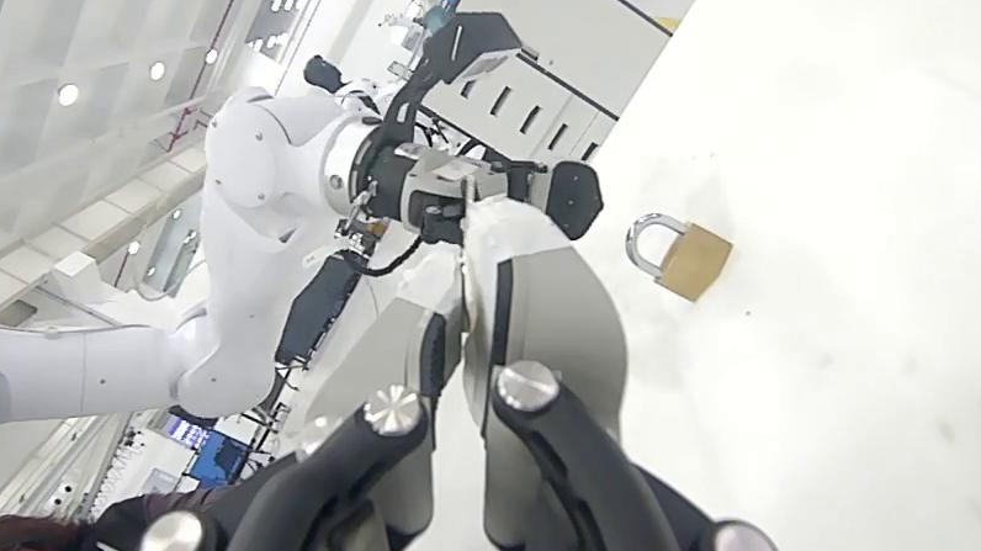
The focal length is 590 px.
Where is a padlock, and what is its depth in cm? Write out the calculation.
Location: (699, 253)
Opposite edges: (659, 283), (689, 223)
Span in the image = sqrt((689 - 659)**2 + (283 - 223)**2) = 67 px
Actual span ~ 4.1 cm
Depth = focal length * actual span / span in the image = 590 * 4.1 / 67 = 36.1 cm
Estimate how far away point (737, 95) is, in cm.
43.8
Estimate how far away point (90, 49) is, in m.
4.373
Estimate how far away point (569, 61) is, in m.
1.935
